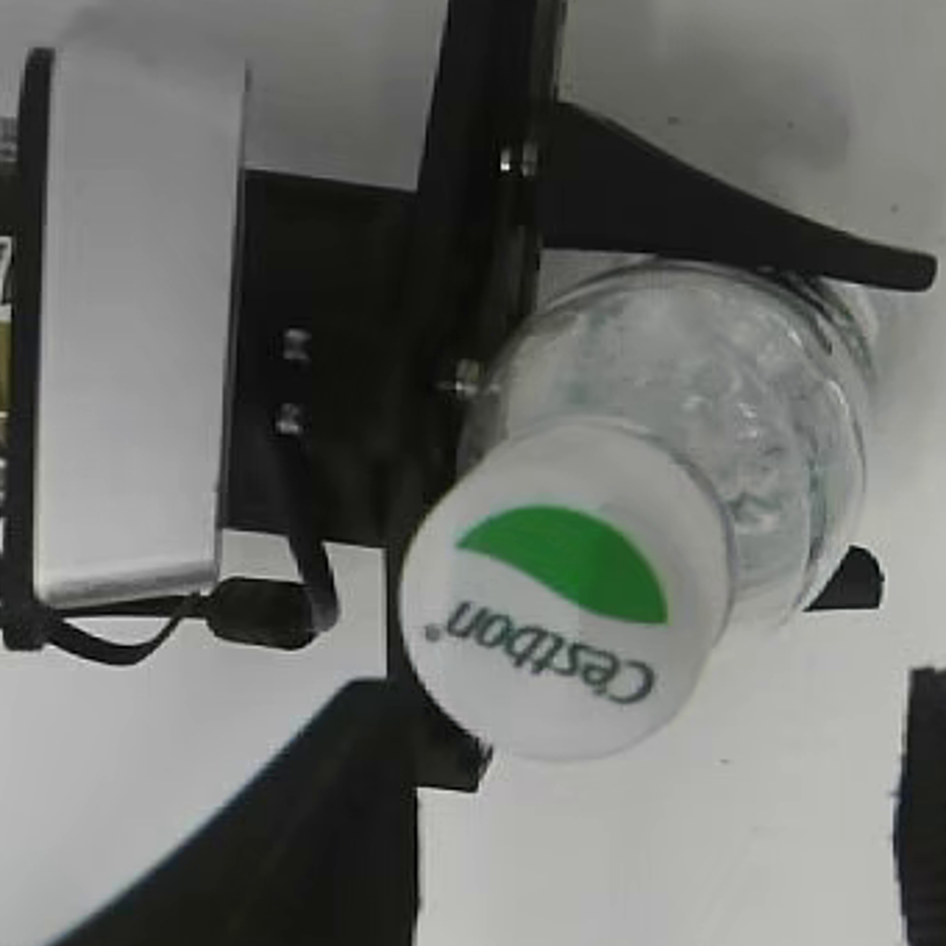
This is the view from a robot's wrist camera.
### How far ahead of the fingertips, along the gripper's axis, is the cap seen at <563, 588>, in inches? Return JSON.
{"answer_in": 0.3}

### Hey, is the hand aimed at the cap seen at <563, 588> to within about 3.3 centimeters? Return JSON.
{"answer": true}

